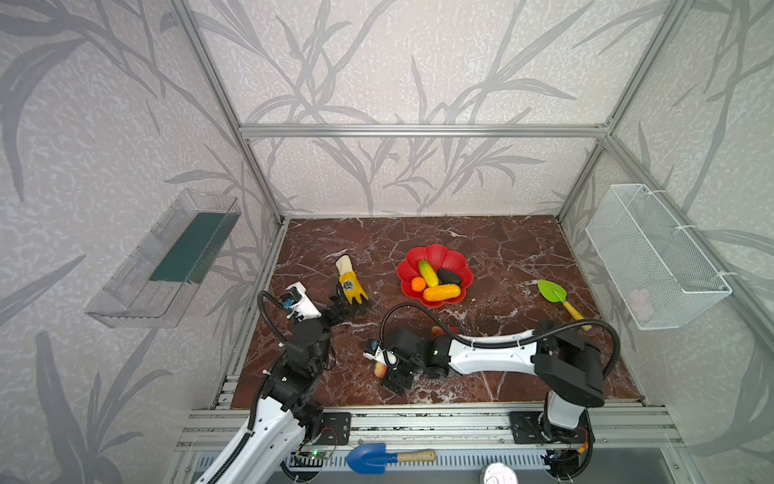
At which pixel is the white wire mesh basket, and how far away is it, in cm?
(674, 285), 61.5 cm
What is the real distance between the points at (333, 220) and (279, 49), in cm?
60.7
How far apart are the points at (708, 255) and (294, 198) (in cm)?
125.7
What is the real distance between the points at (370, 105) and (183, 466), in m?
1.070
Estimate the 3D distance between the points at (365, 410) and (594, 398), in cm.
56.8
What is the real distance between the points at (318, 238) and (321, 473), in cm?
74.6
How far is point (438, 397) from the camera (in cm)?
80.5
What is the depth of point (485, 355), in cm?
53.5
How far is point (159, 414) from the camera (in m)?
0.687
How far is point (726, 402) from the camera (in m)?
0.640
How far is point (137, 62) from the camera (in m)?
0.623
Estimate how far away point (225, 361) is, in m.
0.910
